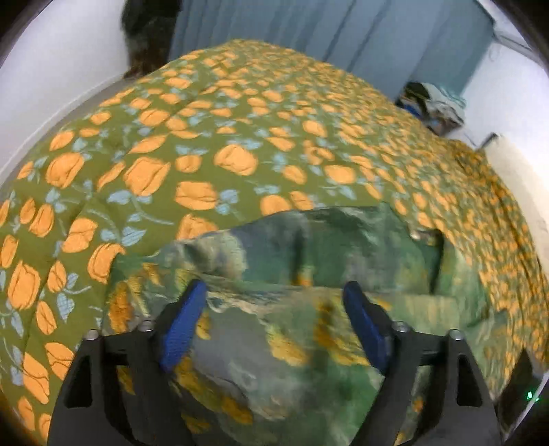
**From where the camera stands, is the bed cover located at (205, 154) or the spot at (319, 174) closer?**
bed cover located at (205, 154)

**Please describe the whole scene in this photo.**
A dark green fabric printed with an orange pattern is spread over a wide surface, with a rumpled section of muted green cloth in the foreground. Dark, blurry gripper parts reach in from the bottom edge. The background has a pale wall and a grey-beige area, all rather out of focus.

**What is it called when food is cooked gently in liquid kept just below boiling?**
Simmering

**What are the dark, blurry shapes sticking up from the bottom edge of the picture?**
Parts of the gripper

